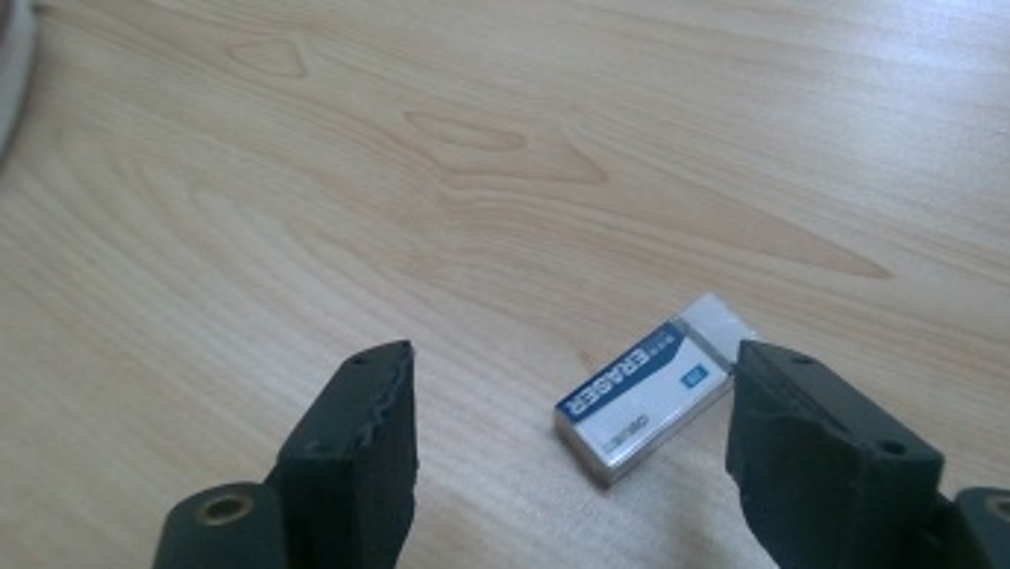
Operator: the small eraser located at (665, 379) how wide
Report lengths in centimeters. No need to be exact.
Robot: 2 cm
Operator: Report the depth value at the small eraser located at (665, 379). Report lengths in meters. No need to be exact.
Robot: 0.13 m
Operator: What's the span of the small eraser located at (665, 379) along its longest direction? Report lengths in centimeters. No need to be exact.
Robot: 4 cm
